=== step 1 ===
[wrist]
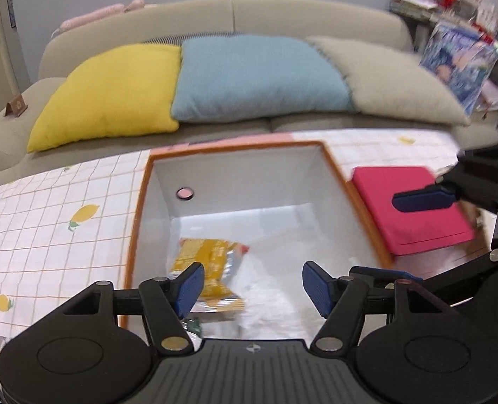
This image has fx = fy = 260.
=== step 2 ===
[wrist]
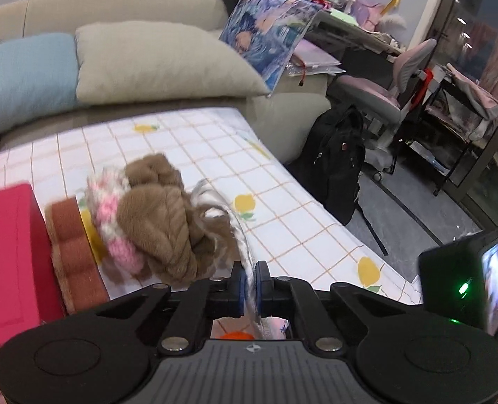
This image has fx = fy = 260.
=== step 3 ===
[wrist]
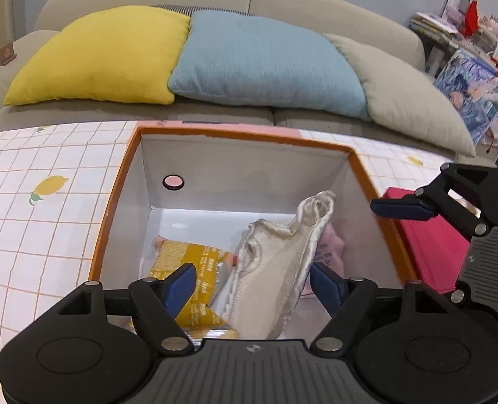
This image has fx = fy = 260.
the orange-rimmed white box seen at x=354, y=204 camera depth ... 9.4 inches
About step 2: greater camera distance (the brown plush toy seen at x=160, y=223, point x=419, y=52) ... Point x=419, y=52
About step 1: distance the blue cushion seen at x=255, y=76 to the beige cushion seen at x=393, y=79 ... 14.3 inches
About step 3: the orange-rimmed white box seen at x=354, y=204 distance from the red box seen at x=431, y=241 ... 3.3 inches
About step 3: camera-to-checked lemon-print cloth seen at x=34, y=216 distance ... 9.9 inches
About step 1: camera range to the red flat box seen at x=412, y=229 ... 8.3 inches
